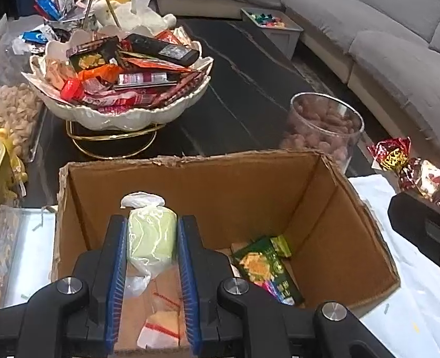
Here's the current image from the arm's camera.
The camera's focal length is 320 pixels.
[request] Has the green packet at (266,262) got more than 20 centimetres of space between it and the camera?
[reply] Yep.
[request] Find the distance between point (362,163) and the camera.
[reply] The depth is 54.9 centimetres.
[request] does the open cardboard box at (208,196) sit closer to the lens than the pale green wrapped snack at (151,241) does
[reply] Nope.
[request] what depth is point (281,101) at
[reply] 64.8 centimetres or so.
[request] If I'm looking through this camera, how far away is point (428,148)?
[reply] 91.6 centimetres or so.
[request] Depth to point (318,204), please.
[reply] Approximately 31.2 centimetres.
